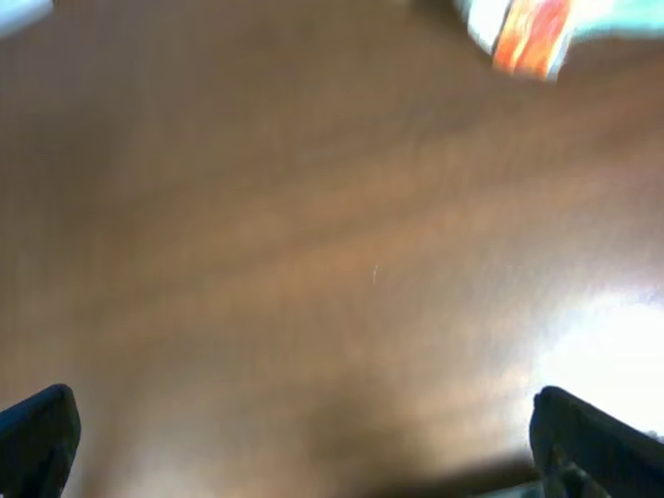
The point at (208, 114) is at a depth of 45.1 cm.
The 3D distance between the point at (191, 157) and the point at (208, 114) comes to 4.7 cm.
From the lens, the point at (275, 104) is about 44.6 cm away.
